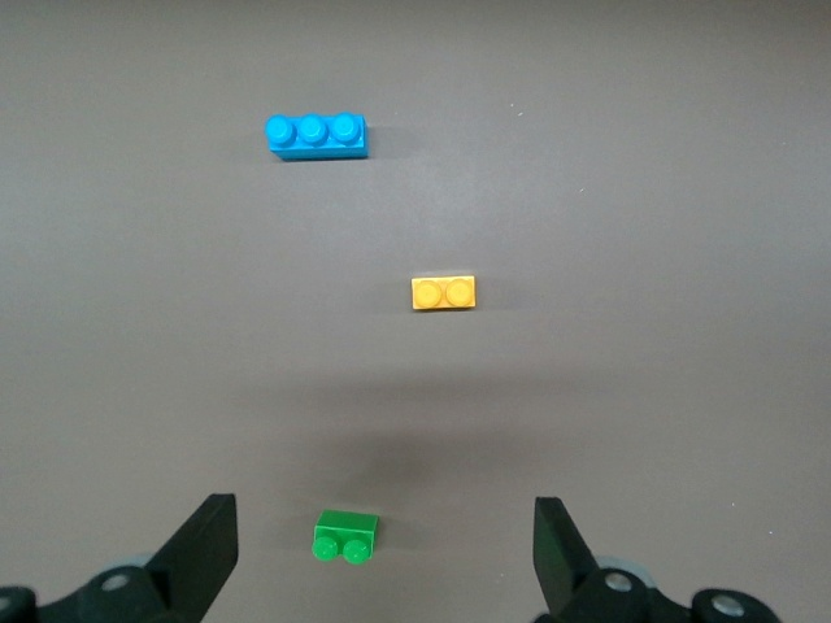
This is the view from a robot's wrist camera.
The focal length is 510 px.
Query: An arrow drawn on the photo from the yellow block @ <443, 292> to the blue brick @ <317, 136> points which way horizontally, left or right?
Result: left
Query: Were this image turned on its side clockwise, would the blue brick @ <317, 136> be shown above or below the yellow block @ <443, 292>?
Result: above
